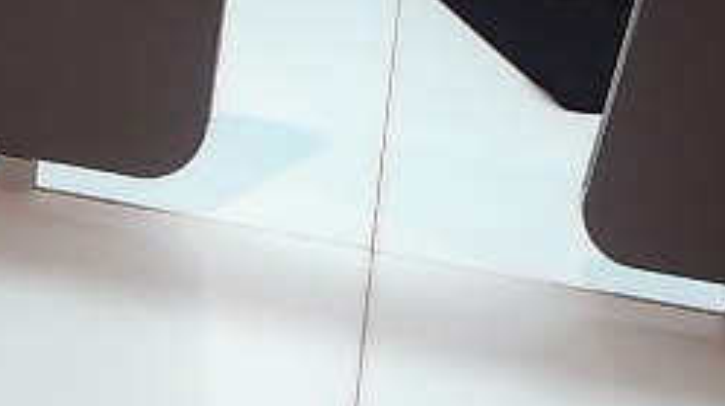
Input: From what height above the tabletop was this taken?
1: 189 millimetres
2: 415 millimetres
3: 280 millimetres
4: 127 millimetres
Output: 3
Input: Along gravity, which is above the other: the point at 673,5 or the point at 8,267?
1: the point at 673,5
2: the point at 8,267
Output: 1
